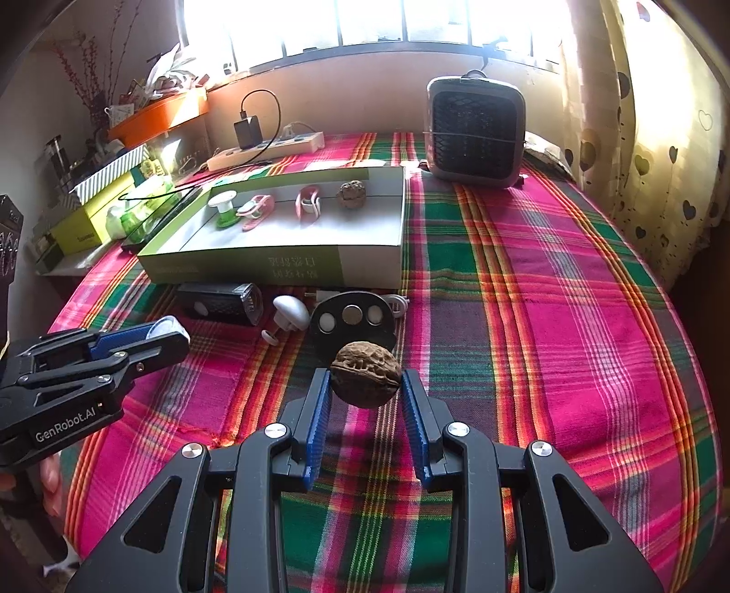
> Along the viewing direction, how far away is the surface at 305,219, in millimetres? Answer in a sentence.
The z-distance from the camera to the surface at 305,219 is 262 millimetres.
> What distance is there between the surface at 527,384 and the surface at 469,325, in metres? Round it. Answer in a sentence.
distance from the surface at 527,384 to the surface at 469,325 is roughly 0.05 metres
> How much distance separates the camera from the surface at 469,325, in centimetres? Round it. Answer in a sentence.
The estimated depth of the surface at 469,325 from the camera is 16 centimetres.
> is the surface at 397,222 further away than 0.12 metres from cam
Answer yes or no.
yes
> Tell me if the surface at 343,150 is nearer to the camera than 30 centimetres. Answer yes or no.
no
